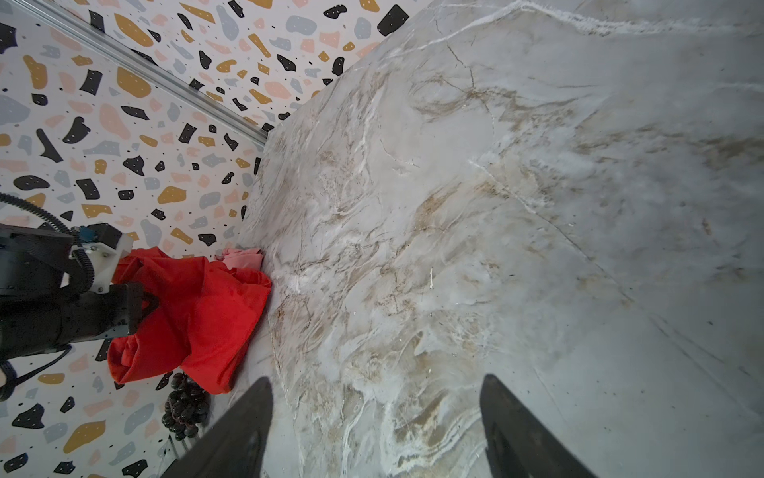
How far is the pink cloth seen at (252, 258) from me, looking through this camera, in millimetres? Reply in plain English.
Roughly 541 millimetres from the viewpoint.

